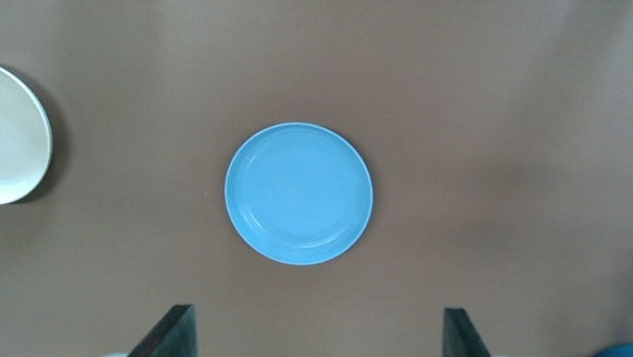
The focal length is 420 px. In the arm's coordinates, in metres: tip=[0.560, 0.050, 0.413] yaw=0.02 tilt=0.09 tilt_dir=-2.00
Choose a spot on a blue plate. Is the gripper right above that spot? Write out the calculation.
Blue plate: pixel (300, 193)
Where the gripper would land: (352, 149)
Error right in the image ≈ -0.072 m
Error up in the image ≈ -0.064 m
Image right, in the arm's axes = (cos(yaw), sin(yaw)) = (cos(0.02), sin(0.02)) = (1.000, 0.020)
Image up, in the arm's axes = (-sin(yaw), cos(yaw)) = (-0.020, 1.000)
Move = error right × image right + error up × image up = -0.072 × (1.000, 0.020) + (-0.064) × (-0.020, 1.000) = (-0.071, -0.065) m
New position = tip + move = (0.560, 0.050) + (-0.071, -0.065) = (0.489, -0.015) m
Length of the move = √((-0.071)² + (-0.065)²) = 0.096 m
Lined up (within 0.02 m)? 0.096 ≥ 0.02, so no
